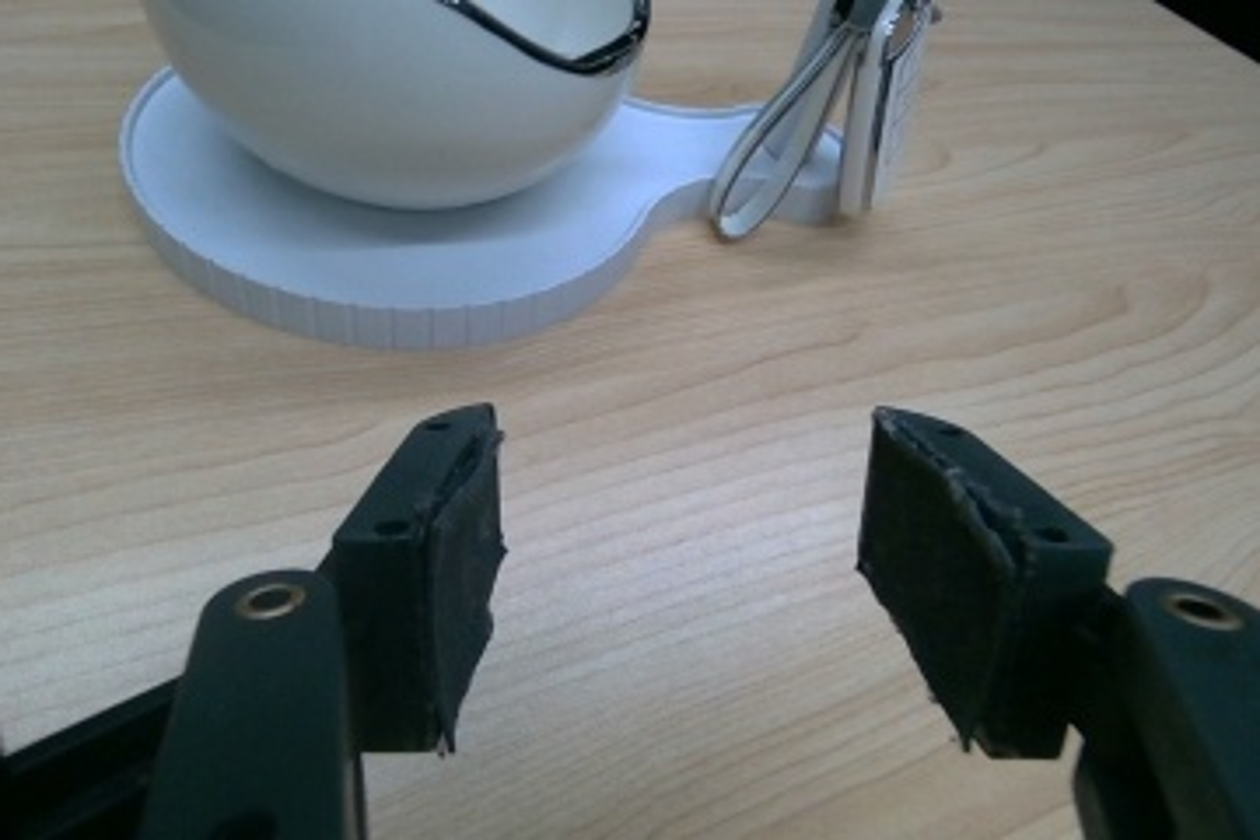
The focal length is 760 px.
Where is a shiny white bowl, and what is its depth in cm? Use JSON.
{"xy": [421, 103], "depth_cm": 17.6}
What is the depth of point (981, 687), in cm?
7.5
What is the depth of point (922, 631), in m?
0.087
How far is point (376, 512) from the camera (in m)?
0.076
